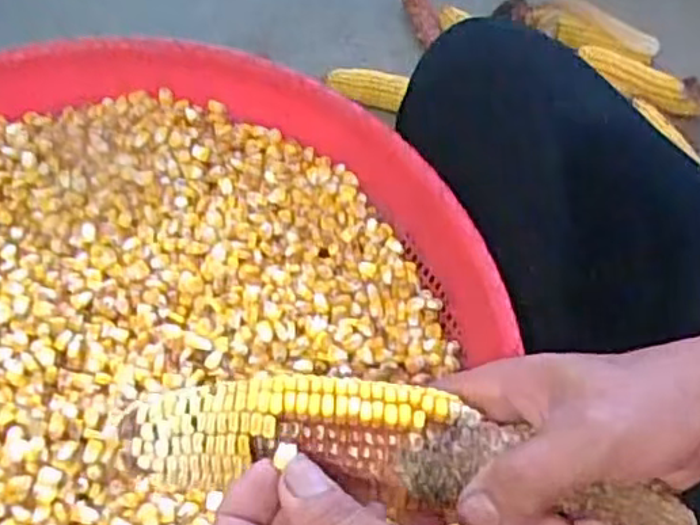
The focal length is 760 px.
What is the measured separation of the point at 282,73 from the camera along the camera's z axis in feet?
1.49

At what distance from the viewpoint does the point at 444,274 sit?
0.42 metres

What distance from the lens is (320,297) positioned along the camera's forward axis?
42.7 centimetres

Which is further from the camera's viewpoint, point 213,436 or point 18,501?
point 18,501

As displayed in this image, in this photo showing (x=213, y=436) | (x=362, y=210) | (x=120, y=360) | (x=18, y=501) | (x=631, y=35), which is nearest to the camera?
(x=213, y=436)

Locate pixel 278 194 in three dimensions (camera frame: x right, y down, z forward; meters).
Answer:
(-0.043, -0.041, 0.458)

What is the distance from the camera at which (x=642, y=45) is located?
40.50 inches

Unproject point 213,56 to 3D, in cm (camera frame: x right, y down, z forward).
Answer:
(-8.2, -12.5, 46.0)

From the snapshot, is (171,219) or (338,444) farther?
(171,219)

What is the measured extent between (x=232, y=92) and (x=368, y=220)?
0.12 meters

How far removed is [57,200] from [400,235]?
0.689 ft

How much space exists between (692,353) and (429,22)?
852 mm

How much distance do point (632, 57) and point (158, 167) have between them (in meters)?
0.77

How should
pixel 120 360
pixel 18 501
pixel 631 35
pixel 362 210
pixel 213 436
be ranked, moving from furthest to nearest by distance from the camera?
1. pixel 631 35
2. pixel 362 210
3. pixel 120 360
4. pixel 18 501
5. pixel 213 436

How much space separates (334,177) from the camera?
0.46 m

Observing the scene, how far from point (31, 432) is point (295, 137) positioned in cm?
22.5

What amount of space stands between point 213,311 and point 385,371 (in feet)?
0.34

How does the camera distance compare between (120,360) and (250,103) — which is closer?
(120,360)

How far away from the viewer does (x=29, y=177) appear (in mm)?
472

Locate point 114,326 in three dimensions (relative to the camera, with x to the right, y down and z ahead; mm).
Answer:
(-133, 36, 430)

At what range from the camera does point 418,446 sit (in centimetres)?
28.3

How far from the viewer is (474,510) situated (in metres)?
0.28

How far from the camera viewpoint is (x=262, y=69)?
457mm
